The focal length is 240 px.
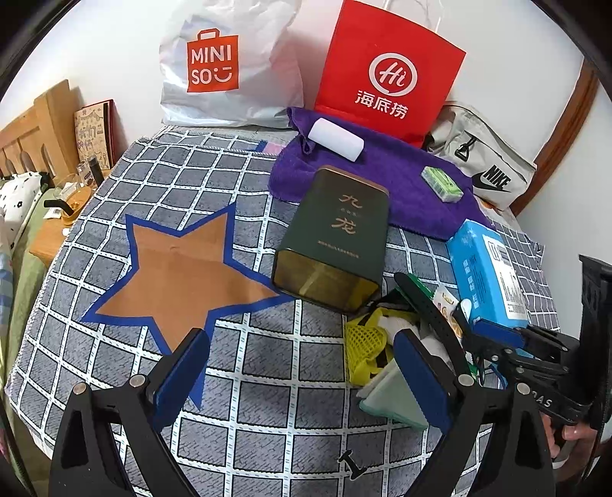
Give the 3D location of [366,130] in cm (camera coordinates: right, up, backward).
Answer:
(11.7, 24.5, -36.6)

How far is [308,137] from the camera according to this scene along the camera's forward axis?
1.025 ft

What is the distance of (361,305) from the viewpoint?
0.189 meters

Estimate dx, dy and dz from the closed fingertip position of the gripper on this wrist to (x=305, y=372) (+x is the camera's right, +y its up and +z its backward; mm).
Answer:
(3, -49, -40)

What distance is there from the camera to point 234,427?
13.7 centimetres

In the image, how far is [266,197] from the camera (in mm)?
260

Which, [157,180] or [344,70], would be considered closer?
[157,180]

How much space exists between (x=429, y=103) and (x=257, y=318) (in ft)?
1.464

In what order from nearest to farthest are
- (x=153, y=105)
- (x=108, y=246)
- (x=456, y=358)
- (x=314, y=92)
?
(x=456, y=358), (x=108, y=246), (x=314, y=92), (x=153, y=105)

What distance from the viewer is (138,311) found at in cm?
16.3

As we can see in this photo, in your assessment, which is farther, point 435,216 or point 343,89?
point 343,89

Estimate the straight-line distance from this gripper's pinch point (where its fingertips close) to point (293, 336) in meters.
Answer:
0.061

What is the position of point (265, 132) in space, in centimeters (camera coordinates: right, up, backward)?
(-6.2, 22.5, -34.7)

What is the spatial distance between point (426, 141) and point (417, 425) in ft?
1.699

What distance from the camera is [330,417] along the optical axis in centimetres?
15.4

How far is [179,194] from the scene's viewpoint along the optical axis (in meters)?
0.240

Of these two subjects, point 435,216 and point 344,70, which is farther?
point 344,70

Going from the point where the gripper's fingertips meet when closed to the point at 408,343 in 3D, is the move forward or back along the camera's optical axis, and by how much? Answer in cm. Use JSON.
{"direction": "back", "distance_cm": 3.7}

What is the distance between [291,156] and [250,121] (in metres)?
0.147

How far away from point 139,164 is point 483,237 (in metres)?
0.471

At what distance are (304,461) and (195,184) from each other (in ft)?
0.998

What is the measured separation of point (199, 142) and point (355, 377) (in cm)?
35.8

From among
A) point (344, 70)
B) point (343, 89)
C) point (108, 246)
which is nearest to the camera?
point (108, 246)

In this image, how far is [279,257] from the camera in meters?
0.169

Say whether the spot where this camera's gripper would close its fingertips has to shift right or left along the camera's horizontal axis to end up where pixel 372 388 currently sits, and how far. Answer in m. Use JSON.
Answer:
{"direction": "right", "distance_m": 0.052}

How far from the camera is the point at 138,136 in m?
0.477

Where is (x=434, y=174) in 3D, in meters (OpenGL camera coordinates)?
(0.236, 0.162, -0.351)
